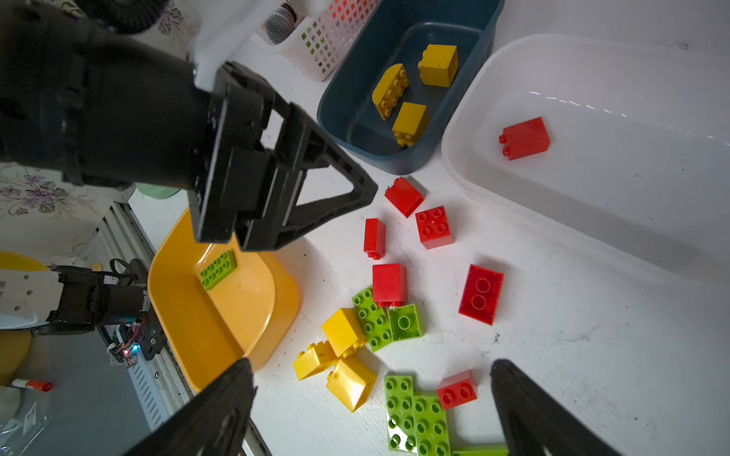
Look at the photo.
Should a centred tool travel towards or away from the right side of the frame to grab the red lego at <526, 140>? Answer in JSON. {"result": "towards"}
Of the two sideways gaps around the red lego at <526, 140>, is the gap to the left border the larger one? Answer in JSON. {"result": "yes"}
